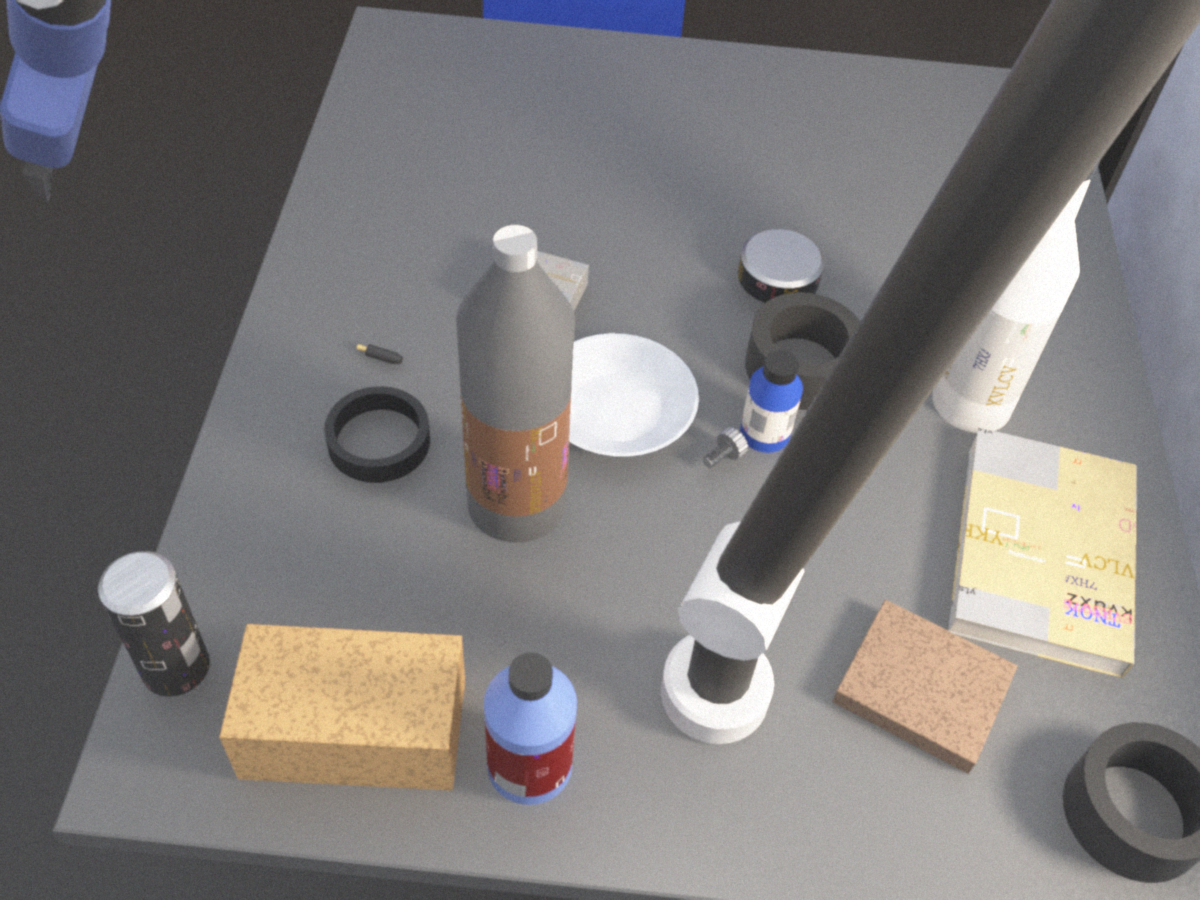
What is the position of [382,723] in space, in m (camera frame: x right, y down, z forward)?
(-0.155, 0.195, 0.895)

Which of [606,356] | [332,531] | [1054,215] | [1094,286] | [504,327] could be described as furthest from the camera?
[1094,286]

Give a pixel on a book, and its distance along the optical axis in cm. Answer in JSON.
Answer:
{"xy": [1047, 553], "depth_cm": 107.3}

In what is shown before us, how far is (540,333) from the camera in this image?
89.7 cm

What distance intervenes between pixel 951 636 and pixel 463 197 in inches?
27.25

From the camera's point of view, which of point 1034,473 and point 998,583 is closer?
point 998,583

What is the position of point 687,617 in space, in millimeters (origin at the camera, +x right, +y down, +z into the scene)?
(60, 116, 866)

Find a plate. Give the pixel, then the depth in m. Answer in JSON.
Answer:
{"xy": [629, 395], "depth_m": 1.188}

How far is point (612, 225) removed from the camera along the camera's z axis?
4.390 feet

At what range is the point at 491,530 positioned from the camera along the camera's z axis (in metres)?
1.08

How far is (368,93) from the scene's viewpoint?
1.46 m

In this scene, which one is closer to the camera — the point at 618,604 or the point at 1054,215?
the point at 1054,215

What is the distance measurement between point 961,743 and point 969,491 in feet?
0.83

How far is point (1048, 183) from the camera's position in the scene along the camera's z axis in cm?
51.5

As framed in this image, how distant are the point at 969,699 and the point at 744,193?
633 mm

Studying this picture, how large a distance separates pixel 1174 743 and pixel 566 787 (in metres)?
0.46

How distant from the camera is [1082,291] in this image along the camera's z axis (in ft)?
4.30

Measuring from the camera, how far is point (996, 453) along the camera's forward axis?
1138mm

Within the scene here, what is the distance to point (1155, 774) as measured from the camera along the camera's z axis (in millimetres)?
974
